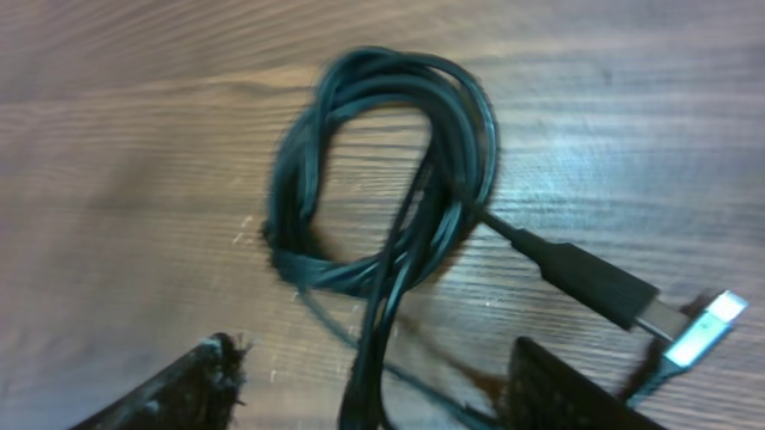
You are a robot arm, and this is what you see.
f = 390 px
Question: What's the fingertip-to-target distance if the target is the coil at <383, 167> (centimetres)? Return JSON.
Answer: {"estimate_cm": 10.8}

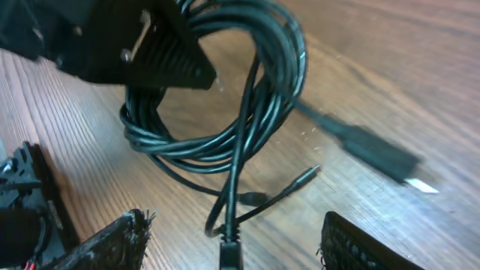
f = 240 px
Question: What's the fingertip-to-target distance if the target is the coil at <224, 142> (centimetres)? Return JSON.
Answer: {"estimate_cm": 4.0}

